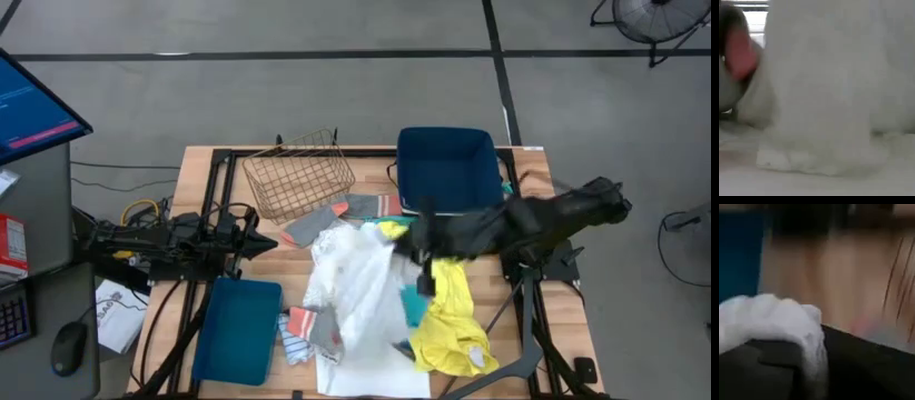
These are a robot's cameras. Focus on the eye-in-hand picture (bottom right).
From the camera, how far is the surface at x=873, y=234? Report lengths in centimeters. Estimated at 73.6 cm.
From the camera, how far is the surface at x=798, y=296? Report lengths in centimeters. Estimated at 60.8 cm.
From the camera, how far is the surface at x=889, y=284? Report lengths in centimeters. Estimated at 65.6 cm.
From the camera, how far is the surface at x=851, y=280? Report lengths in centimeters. Estimated at 65.0 cm.
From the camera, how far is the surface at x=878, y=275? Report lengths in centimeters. Estimated at 66.7 cm.
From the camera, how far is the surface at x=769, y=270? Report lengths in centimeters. Estimated at 63.4 cm.
